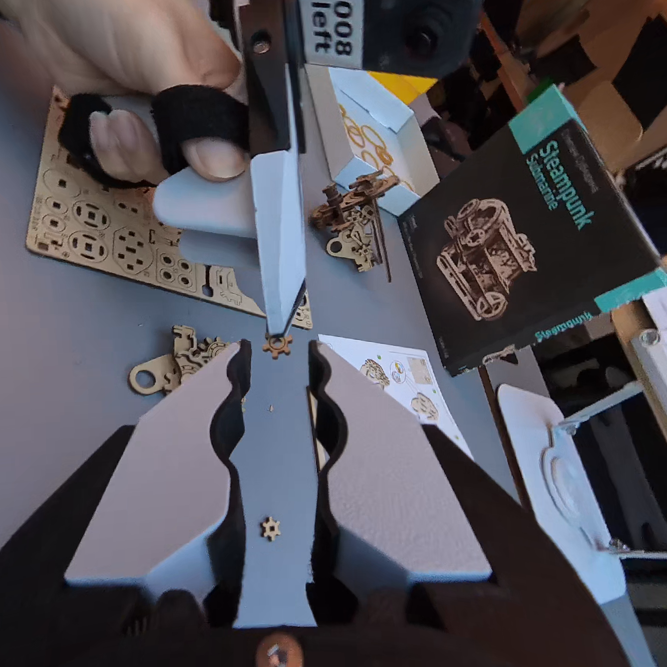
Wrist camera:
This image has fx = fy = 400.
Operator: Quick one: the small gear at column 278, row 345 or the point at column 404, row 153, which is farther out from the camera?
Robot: the point at column 404, row 153
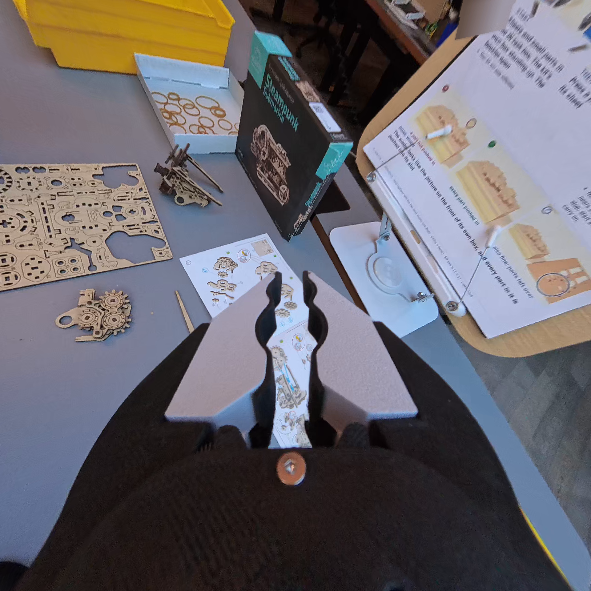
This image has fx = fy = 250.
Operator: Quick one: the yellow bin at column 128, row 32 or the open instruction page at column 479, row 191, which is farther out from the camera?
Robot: the yellow bin
